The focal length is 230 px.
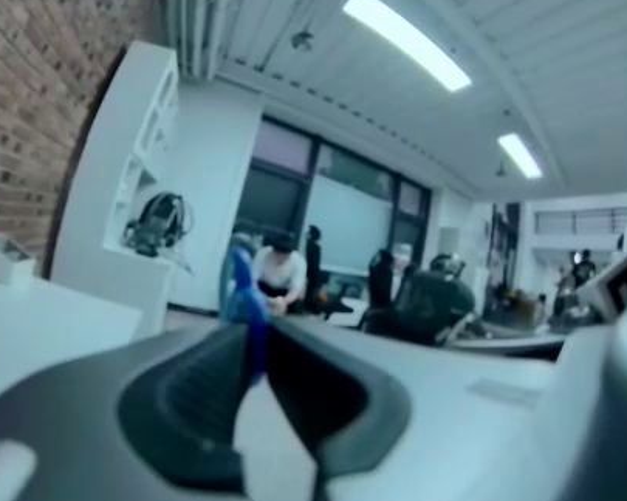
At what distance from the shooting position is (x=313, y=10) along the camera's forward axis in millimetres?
1323

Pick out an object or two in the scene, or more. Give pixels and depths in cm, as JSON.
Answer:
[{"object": "blue handles", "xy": [240, 280], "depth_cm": 11.3}]

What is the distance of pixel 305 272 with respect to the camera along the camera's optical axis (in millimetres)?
2171

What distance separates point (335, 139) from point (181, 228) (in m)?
2.62

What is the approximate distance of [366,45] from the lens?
172.0cm

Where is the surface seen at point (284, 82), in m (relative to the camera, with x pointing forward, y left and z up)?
(2.385, 0.275, 2.058)

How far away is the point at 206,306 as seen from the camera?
2298 mm

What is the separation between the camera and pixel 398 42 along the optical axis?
1.29 metres

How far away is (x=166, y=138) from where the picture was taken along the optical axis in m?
1.46

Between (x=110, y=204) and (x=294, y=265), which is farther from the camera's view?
(x=294, y=265)

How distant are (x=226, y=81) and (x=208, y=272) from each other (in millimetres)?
2236

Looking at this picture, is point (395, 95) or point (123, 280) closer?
point (123, 280)

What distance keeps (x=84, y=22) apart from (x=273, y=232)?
2722 mm

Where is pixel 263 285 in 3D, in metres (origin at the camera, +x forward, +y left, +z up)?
(2.025, 0.423, -0.313)

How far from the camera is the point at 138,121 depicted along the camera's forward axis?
2.634 ft

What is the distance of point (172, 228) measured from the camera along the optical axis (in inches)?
53.16

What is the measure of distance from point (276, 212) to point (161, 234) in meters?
1.82

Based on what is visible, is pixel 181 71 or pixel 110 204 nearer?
pixel 110 204
